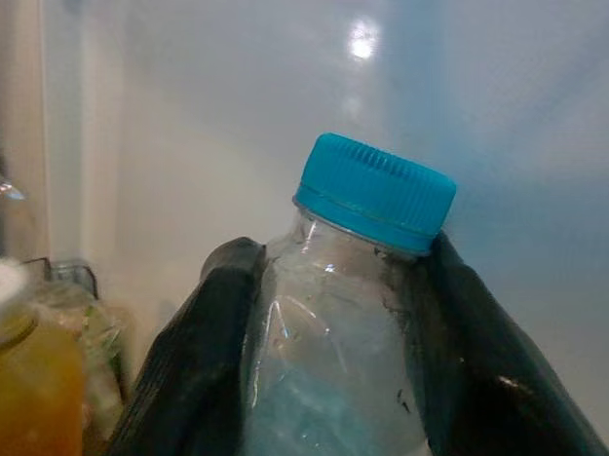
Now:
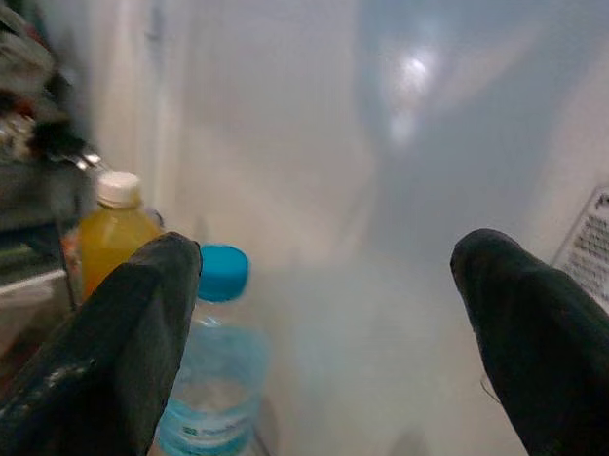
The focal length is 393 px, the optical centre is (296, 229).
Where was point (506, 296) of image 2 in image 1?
on the gripper
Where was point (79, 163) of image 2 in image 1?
out of view
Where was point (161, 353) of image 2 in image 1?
on the gripper
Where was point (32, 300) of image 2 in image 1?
out of view
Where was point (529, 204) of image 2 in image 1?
out of view
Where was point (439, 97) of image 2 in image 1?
out of view
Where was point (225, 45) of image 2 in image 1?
out of view
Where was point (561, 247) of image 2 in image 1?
out of view
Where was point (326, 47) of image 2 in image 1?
out of view
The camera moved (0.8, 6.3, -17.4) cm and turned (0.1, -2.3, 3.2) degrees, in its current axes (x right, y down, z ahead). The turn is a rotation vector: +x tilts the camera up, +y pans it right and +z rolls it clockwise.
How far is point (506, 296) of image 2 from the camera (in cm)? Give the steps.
Same point in image 1: it moves with the camera, so can't triangulate
Depth ≈ 7.8 cm
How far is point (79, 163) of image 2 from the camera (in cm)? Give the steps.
Same point in image 1: out of view, so can't triangulate
Depth ≈ 58.3 cm
